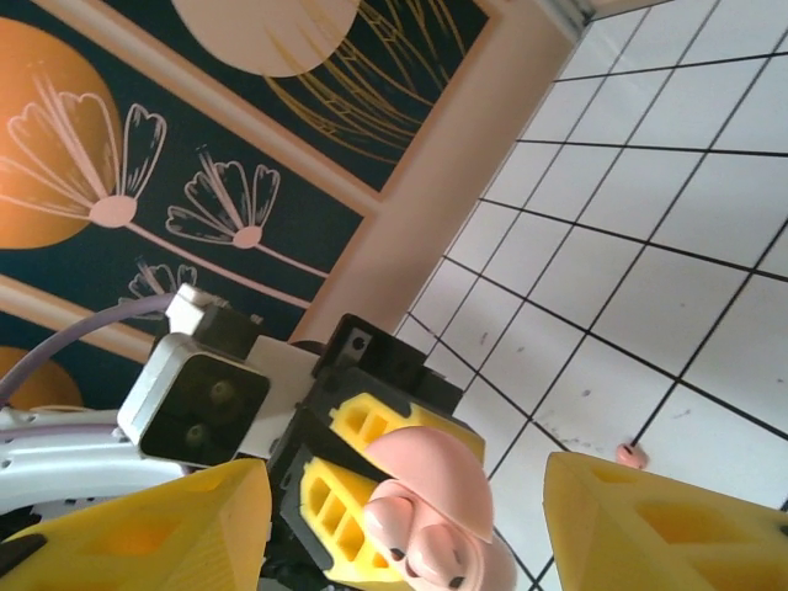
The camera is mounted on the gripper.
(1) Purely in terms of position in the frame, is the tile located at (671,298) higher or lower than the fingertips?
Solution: Higher.
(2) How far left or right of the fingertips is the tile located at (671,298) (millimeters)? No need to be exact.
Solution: 233 millimeters right.
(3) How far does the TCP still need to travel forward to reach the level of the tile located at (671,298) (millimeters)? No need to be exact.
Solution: 302 millimeters.
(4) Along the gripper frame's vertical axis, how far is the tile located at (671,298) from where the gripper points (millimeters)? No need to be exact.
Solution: 109 millimeters down.
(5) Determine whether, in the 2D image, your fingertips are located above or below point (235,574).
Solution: Above.
